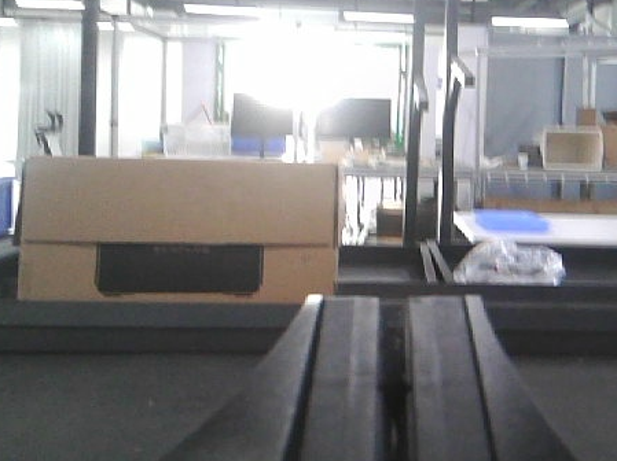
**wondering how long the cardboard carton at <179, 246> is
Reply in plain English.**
Roughly 18.9 inches at its longest.

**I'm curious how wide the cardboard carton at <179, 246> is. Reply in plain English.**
Just about 8.9 inches.

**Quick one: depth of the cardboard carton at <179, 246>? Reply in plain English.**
The depth is 42.9 inches.

